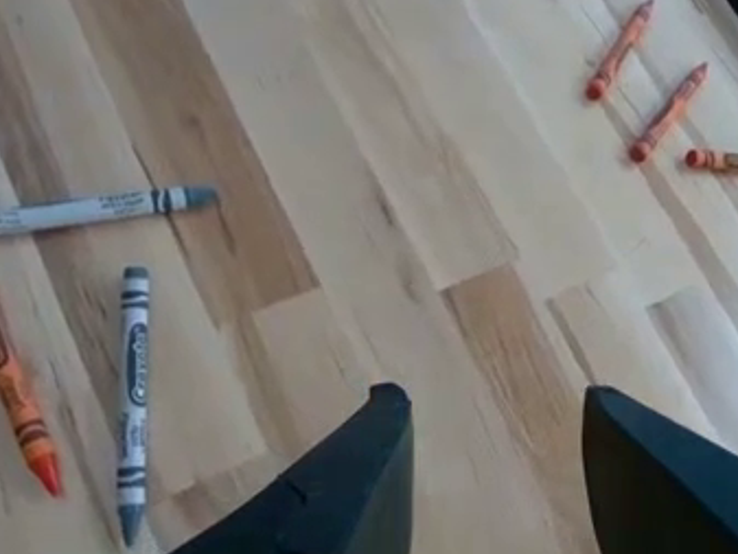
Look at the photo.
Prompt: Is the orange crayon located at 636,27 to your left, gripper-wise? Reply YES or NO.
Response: NO.

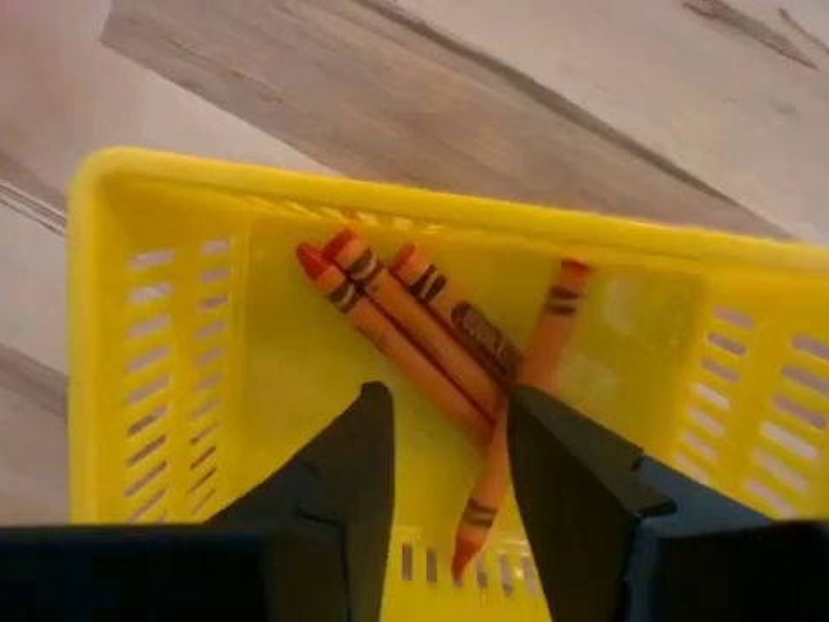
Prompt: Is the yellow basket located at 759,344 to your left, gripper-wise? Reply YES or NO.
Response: NO.

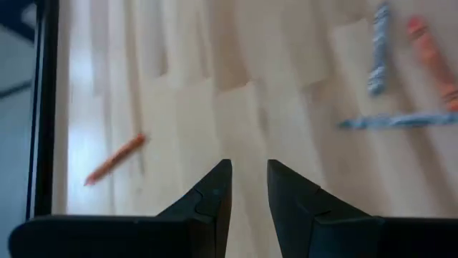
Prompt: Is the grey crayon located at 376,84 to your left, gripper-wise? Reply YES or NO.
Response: NO.

